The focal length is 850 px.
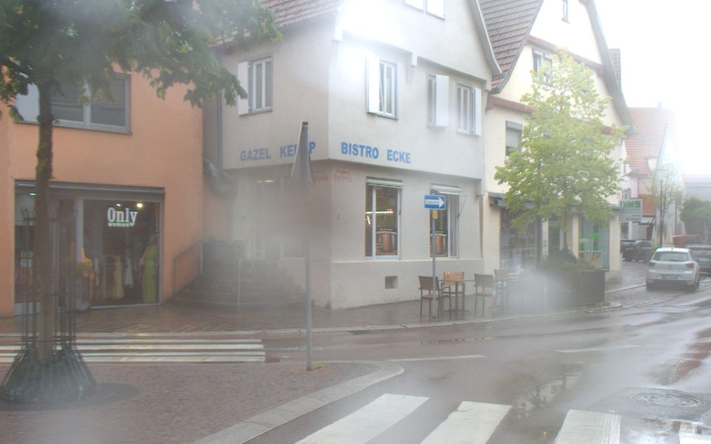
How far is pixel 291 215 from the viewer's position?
21878 millimetres

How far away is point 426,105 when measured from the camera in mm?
23441

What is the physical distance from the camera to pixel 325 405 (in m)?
8.24

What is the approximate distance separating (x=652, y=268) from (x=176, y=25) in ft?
83.8

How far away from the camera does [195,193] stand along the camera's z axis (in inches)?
883

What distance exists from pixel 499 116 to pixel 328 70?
9.04 m

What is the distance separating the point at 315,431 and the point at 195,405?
1459mm

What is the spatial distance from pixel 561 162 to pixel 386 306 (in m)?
5.78

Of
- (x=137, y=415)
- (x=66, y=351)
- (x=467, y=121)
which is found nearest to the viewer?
(x=137, y=415)

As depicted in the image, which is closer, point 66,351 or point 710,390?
point 66,351

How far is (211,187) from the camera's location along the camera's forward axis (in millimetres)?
23339

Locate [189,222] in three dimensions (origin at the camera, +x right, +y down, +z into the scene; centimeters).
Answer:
(-432, 2, 2230)

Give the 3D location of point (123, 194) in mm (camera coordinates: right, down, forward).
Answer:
(-5692, -643, 21211)

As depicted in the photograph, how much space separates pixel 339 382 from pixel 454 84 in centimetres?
1624

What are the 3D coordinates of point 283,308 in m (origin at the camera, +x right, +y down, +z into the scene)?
(-1.70, 1.95, 20.21)

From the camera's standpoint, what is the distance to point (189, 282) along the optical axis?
22267 mm

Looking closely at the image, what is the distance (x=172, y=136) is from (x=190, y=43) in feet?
46.9

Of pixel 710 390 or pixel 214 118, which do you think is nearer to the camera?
pixel 710 390

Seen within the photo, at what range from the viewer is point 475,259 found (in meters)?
25.6

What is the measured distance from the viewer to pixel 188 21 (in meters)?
8.21

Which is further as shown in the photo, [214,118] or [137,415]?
[214,118]

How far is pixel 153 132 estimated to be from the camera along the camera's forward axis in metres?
21.7

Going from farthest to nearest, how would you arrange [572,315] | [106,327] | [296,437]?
[572,315], [106,327], [296,437]
